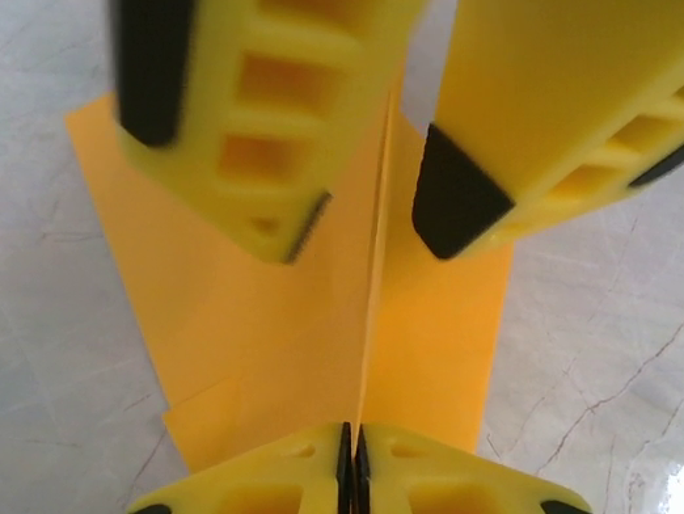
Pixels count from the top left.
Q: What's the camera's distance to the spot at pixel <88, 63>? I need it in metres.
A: 0.172 m.
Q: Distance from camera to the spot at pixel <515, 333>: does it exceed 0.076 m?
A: Yes.
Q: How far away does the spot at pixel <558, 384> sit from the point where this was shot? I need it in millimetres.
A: 121 mm.
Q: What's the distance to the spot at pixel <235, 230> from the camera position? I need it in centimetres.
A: 7.0 cm.
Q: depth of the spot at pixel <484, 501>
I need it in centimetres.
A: 6.8 cm.
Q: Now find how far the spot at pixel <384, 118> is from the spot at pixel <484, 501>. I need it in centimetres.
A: 12.1 cm.
